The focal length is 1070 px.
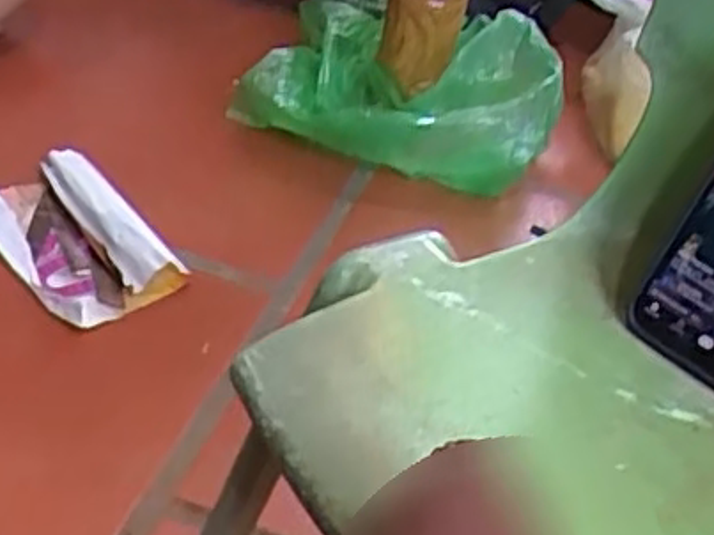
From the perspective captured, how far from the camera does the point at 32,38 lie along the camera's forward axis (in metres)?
1.180

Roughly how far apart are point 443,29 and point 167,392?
0.487m

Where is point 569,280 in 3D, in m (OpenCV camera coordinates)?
(0.105, 0.007, 0.535)

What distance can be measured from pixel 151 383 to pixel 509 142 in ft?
1.290

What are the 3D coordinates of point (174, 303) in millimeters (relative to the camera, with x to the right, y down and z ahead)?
(-145, 29, 849)

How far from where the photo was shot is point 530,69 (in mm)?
997

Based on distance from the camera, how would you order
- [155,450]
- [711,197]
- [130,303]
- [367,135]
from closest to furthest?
[711,197], [155,450], [130,303], [367,135]

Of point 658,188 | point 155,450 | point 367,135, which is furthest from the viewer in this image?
point 367,135

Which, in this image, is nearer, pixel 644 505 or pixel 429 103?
pixel 644 505

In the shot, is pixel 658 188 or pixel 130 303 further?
pixel 130 303

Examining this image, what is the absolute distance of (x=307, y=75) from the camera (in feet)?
3.451

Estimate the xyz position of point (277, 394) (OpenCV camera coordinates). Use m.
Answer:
(-0.032, 0.051, 0.433)

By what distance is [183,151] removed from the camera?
3.388 feet

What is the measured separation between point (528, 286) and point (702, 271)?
80mm

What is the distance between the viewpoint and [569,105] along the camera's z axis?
3.800 ft

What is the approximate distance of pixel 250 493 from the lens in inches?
21.97

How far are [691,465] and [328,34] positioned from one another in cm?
70.1

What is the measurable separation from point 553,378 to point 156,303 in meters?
0.444

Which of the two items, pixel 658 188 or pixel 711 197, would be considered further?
pixel 658 188

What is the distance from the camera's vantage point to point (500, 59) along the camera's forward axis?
1.009m

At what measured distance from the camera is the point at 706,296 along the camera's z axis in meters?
0.498

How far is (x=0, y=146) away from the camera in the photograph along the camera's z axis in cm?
99.4

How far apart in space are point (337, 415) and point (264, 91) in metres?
0.630
